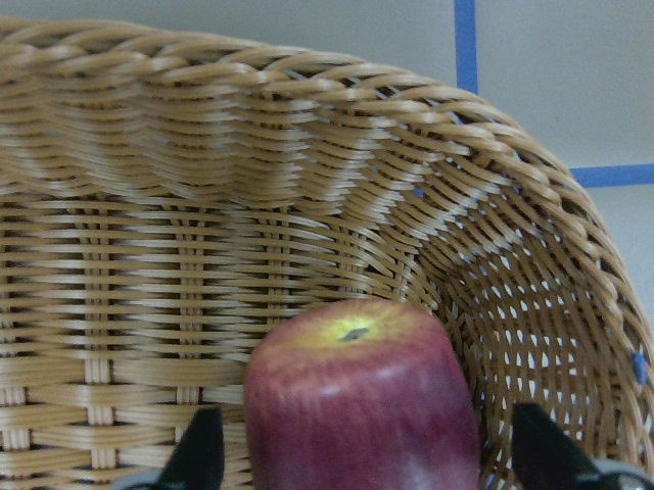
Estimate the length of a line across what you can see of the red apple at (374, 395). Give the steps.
Actual size ~ 7.6 cm
Opposite edges: (245, 395), (469, 395)
Apparent size = 469 - 245 = 224 px
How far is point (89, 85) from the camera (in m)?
0.129
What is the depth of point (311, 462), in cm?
14.2
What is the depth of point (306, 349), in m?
0.151
